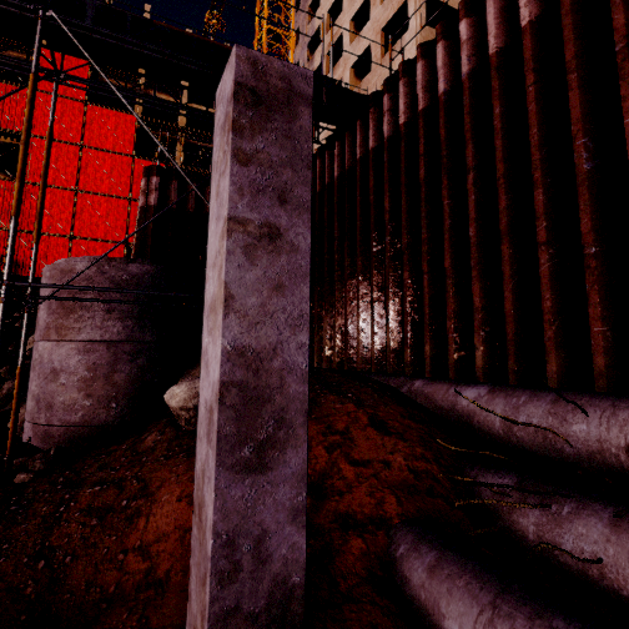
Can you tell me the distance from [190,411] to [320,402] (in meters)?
1.85

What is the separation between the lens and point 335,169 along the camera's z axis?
30.4ft

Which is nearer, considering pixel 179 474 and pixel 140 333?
pixel 179 474

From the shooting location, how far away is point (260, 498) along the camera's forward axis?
2532mm

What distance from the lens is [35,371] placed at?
25.8 ft

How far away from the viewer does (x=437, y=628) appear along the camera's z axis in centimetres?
257

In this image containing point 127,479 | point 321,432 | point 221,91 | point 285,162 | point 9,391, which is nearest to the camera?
point 285,162

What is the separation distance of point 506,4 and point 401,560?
21.9ft

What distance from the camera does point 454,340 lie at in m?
5.65

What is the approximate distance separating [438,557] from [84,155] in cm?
4015

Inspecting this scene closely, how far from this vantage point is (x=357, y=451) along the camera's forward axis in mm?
4285

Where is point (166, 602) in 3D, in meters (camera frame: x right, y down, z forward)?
(-1.21, 2.36, 3.50)

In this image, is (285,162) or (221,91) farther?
(221,91)

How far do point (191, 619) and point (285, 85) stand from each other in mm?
3667

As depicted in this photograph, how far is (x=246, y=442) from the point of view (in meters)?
2.52

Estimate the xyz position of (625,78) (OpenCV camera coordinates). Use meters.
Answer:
(3.06, -2.32, 3.67)

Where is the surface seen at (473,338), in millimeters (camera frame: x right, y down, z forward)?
(2190, 323, 5427)

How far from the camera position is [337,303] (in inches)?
350

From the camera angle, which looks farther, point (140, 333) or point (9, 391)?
point (9, 391)

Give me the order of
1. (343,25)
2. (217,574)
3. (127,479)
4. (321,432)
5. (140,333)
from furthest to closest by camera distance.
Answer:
1. (343,25)
2. (140,333)
3. (127,479)
4. (321,432)
5. (217,574)

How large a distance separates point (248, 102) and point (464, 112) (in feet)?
13.7

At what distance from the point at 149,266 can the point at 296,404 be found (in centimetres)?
630

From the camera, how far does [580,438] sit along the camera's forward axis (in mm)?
3331
